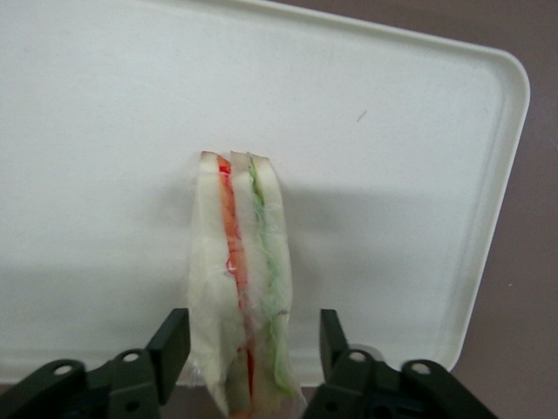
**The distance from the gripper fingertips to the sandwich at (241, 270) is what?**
~2.9 cm.

